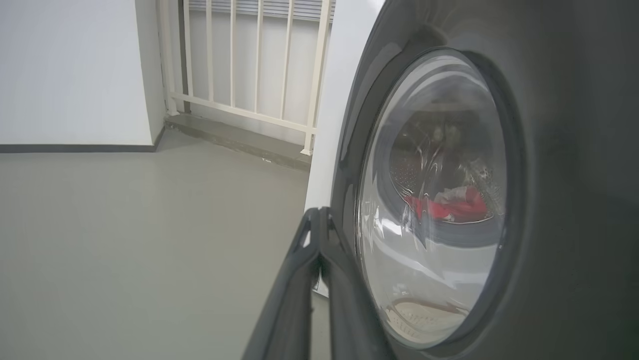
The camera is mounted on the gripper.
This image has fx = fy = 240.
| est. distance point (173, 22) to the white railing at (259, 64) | 24.0 in. |
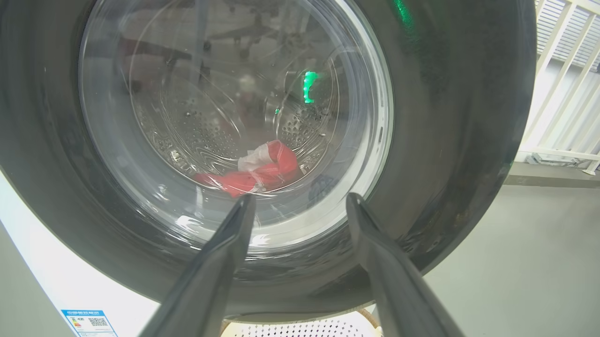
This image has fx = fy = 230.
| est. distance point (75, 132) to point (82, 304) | 14.5 in. |
